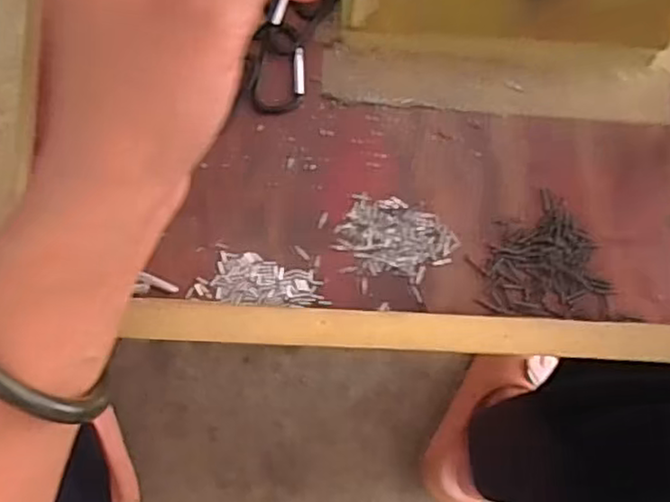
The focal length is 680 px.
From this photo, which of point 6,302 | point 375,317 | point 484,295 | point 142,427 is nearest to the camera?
point 6,302

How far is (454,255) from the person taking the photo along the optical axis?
0.331m

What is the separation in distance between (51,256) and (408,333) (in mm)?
157

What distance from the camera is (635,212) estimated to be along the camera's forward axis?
348 millimetres

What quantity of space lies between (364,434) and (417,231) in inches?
21.49

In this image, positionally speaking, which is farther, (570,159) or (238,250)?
(570,159)

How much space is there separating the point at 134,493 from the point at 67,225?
23.49 inches

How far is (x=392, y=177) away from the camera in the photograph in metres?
0.330

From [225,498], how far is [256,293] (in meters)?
0.553

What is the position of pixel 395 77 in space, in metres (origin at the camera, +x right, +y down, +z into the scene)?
(0.029, -0.084, 0.334)

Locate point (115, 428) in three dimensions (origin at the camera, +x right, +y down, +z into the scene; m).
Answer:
(-0.244, 0.198, 0.735)

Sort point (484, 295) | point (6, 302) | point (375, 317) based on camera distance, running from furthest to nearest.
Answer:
point (484, 295) → point (375, 317) → point (6, 302)

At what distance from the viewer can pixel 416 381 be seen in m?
0.823

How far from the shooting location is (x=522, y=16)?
1.033ft

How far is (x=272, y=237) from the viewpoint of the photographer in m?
0.316

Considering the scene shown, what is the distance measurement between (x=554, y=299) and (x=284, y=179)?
0.141 meters

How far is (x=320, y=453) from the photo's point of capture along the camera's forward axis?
81.8 centimetres

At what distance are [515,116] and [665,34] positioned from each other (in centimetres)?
7.3

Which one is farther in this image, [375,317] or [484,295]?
[484,295]

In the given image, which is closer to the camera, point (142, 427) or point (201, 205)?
point (201, 205)

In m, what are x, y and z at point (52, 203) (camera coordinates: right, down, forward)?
(-0.081, -0.014, 0.190)

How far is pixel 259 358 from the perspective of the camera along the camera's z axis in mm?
794

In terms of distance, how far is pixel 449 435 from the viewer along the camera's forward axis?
78.0 cm
